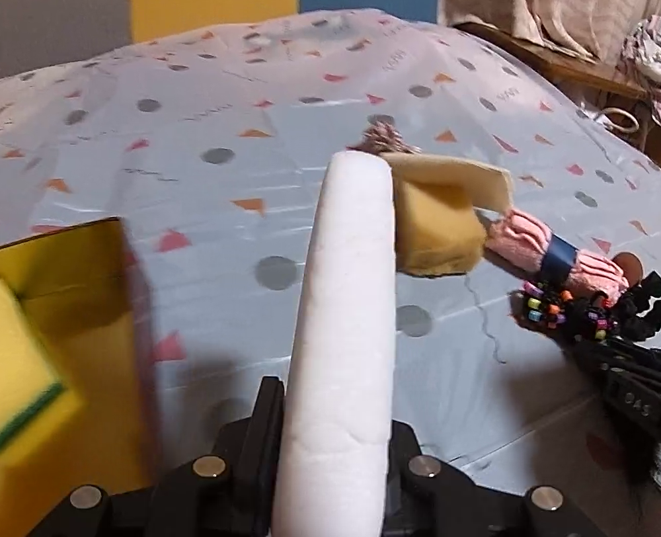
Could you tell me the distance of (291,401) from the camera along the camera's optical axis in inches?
2.84

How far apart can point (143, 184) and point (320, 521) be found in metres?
0.352

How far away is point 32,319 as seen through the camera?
228 mm

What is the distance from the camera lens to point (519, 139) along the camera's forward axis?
1.573ft

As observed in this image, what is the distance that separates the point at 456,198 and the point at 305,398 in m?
0.273

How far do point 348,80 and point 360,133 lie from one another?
147 millimetres

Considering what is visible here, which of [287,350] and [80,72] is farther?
[80,72]

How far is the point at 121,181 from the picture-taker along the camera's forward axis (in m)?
0.345

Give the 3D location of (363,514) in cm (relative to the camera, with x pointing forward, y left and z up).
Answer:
(6.1, -0.6, -4.2)

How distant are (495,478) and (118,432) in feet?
0.696

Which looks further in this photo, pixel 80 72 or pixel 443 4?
pixel 443 4

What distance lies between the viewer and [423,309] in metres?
0.278

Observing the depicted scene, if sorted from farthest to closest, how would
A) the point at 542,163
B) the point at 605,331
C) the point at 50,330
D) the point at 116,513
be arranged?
the point at 542,163 → the point at 605,331 → the point at 50,330 → the point at 116,513

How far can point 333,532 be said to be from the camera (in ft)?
0.194

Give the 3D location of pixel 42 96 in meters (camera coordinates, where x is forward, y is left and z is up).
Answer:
(0.460, 0.432, 0.267)

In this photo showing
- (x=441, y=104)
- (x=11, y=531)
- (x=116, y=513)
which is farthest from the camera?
(x=441, y=104)

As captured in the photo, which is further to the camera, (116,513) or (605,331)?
(605,331)

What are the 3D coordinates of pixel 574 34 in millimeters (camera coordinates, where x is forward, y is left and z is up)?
(1033, -843, 806)

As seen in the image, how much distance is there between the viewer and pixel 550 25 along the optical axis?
963 millimetres

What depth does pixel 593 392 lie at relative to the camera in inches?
9.35

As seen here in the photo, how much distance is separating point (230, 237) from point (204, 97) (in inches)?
11.64

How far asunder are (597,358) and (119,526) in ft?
0.931

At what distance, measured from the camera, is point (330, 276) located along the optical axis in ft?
0.273
